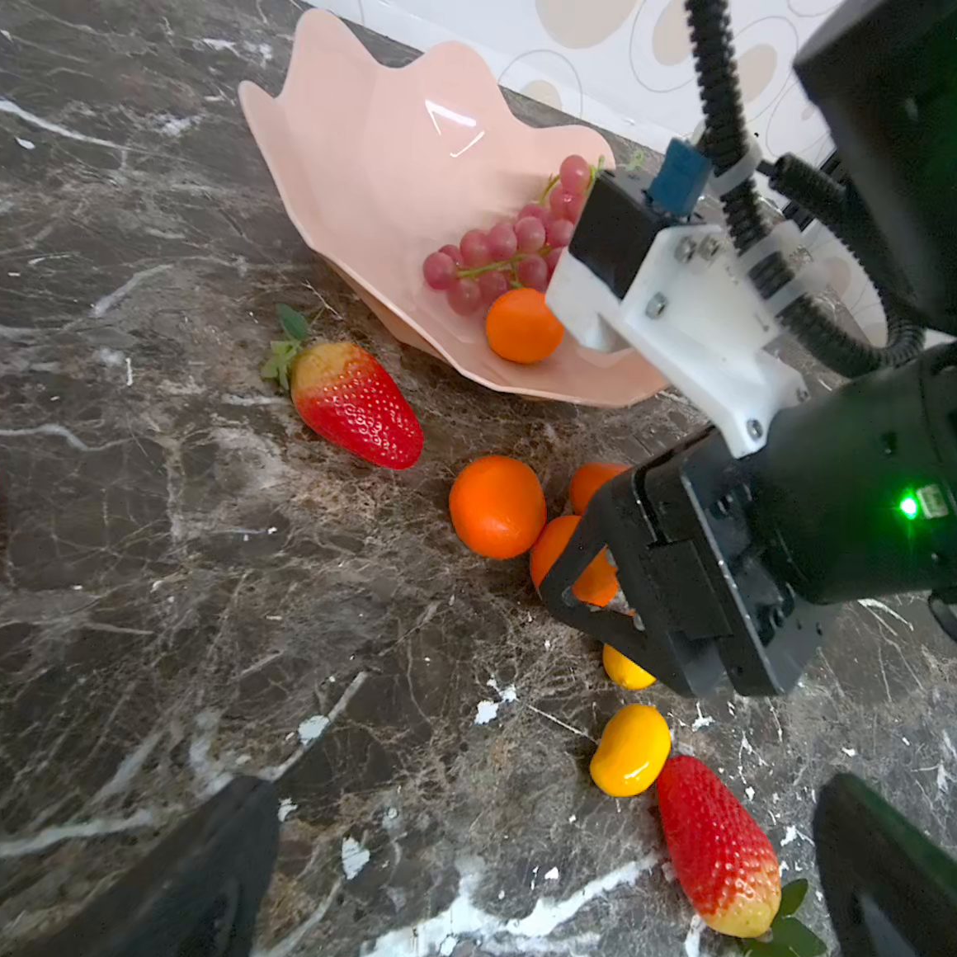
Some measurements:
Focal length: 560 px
How far must the end effector travel sideways and vertically to aim directly at the long strawberry at pixel <347, 397> (inches)?
3.0in to the left; 0.8in up.

whats the distance gripper tips -> the pale pink fruit bowl at pixel <403, 156>
In inches, please.
13.5in.

Project the fingertip-to-long strawberry at pixel <347, 397> vector onto the approach axis: how long is it (inches)?
6.1in.

